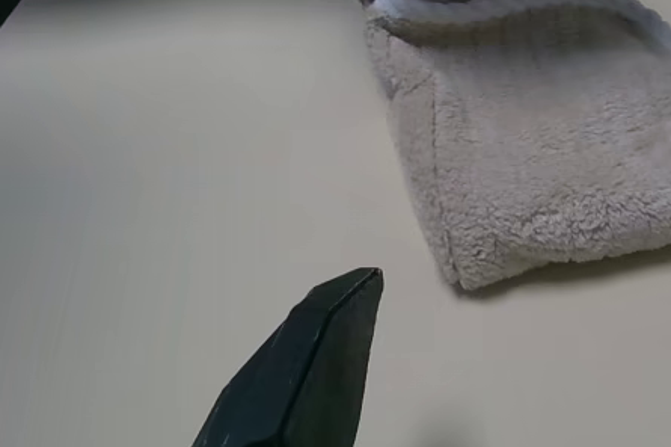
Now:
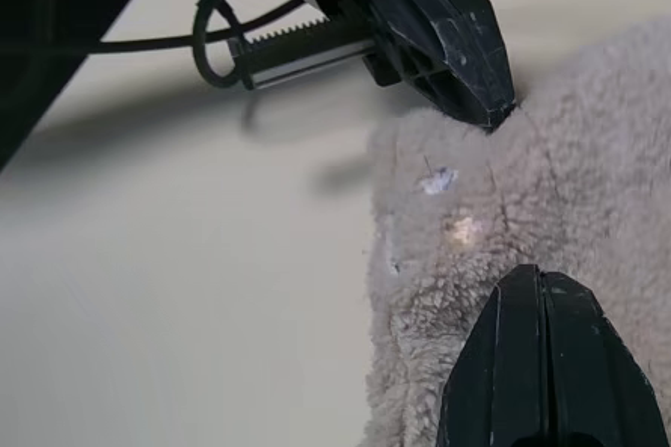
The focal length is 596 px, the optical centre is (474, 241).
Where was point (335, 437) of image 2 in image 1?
[326, 181]
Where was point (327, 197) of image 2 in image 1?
[301, 57]
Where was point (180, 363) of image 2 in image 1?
[204, 144]
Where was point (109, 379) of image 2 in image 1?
[150, 152]
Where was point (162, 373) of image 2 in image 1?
[191, 149]
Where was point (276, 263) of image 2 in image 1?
[267, 93]
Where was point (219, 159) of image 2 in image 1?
[205, 28]
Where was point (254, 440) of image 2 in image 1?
[269, 182]
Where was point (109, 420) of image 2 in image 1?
[157, 172]
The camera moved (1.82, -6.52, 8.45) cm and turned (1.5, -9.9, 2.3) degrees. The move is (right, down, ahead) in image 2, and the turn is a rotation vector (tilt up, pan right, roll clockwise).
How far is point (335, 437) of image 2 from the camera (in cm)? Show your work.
In image 1: (326, 181)
Lens distortion: small
With the camera's turn undone = (326, 181) rotated by (-1.5, 9.9, -2.3) degrees = (430, 202)
Parallax in y = 202 - 437 = -235 px
Pixels from centre = 202 - 241 = -39 px
Depth = (focal length * move down - pixels from centre * move ahead) / parallax = (596 * (-6.52) - (-39) * 8.45) / (-235) = (-3885.92 - (-329.55)) / (-235) = -3556.37 / (-235) = 15.1 cm
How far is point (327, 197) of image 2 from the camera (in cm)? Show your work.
In image 1: (301, 57)
Lens distortion: small
With the camera's turn undone = (301, 57) rotated by (-1.5, 9.9, -2.3) degrees = (403, 85)
Parallax in y = 85 - 197 = -112 px
Pixels from centre = 85 - 241 = -156 px
Depth = (focal length * move down - pixels from centre * move ahead) / parallax = (596 * (-6.52) - (-156) * 8.45) / (-112) = (-3885.92 - (-1318.2)) / (-112) = -2567.72 / (-112) = 22.9 cm
